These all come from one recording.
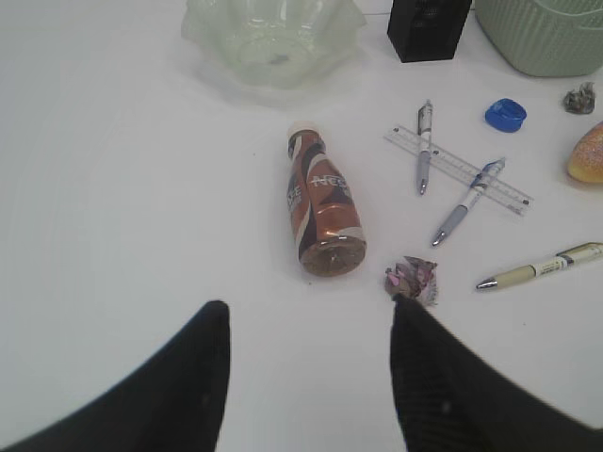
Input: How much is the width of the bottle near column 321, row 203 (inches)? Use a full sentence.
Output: The width across the bottle near column 321, row 203 works out to 2.1 inches.
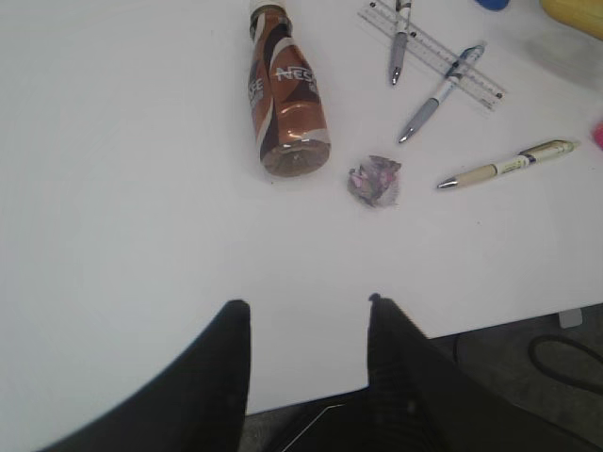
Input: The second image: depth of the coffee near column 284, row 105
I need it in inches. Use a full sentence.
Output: From the lens, the coffee near column 284, row 105 is about 13.7 inches away.
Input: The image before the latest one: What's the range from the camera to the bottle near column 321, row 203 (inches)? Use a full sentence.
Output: The distance from the camera to the bottle near column 321, row 203 is 14.9 inches.
